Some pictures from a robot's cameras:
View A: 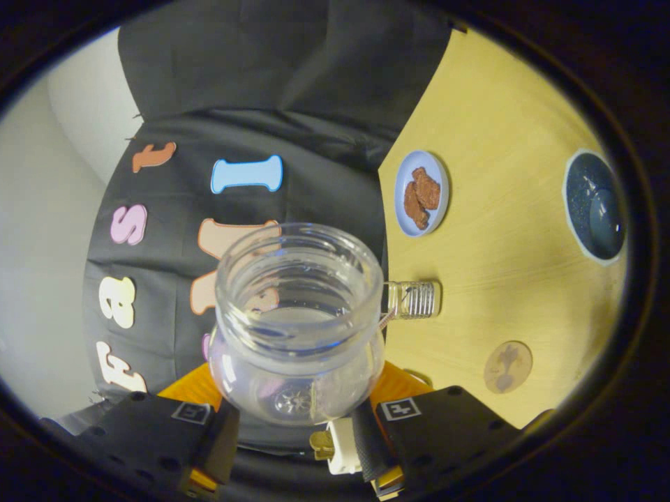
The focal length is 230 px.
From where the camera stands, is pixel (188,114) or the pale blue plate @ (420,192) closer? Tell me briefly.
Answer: The pale blue plate @ (420,192).
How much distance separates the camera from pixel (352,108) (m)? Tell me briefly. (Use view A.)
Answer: I'd say 0.866 m.
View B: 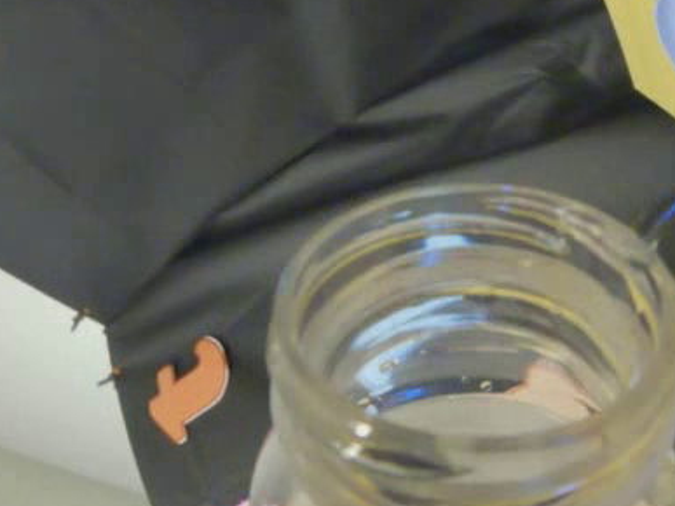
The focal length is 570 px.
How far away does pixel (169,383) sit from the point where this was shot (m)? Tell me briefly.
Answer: Somewhere near 1.368 m.
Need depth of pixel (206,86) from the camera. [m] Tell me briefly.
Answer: Close to 1.127 m.
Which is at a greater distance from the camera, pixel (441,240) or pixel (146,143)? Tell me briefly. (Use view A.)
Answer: The more distant is pixel (146,143).
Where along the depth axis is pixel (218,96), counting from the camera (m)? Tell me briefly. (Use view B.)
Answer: Roughly 1.146 m.
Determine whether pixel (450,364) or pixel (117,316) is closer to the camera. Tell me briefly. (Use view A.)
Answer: Pixel (450,364) is the nearer one.
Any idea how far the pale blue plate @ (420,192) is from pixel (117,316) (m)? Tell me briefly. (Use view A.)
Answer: That's roughly 1.144 m.
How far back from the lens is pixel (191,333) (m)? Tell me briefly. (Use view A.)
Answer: That's 0.595 m.
